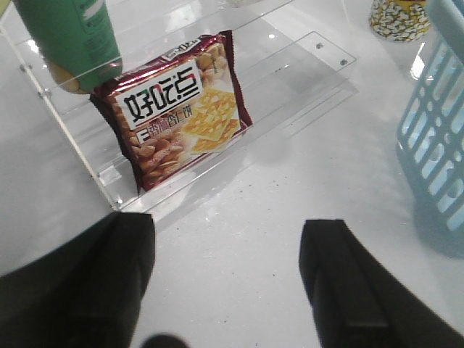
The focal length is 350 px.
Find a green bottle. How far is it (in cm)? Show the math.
Position in the image: (69, 40)
Edge pixels: (40, 52), (109, 16)
Size in the image = sqrt((109 - 40)^2 + (52 - 16)^2) = 78 px
Physical size ≈ 6.5 cm
Distance = focal length * physical size / size in the image = 350 * 6.5 / 78 = 29.2 cm
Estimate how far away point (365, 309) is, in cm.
7.4
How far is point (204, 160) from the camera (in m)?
0.394
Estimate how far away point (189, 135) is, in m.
0.361
